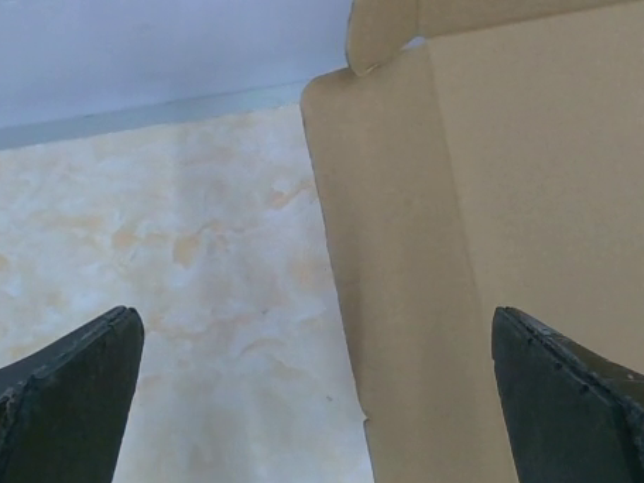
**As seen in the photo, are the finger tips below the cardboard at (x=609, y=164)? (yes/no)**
Yes

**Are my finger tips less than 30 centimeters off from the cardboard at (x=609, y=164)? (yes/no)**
Yes

